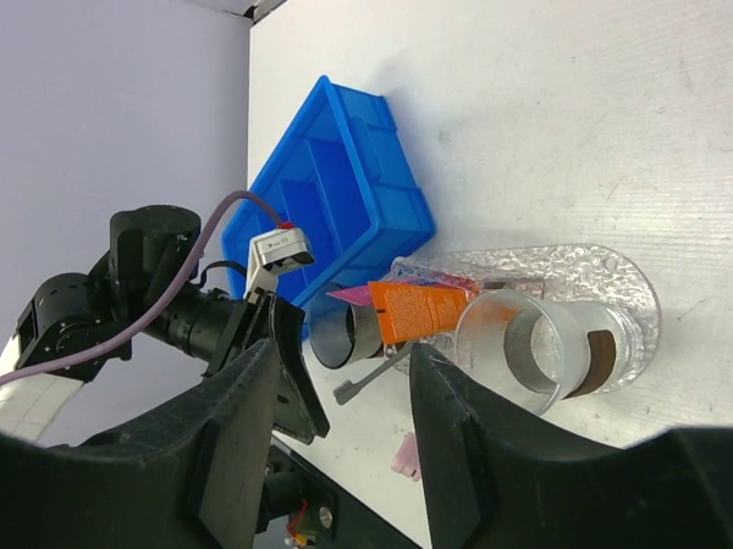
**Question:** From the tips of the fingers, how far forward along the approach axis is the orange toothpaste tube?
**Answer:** 4.9in

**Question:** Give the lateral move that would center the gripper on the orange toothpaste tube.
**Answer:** 1.8in right

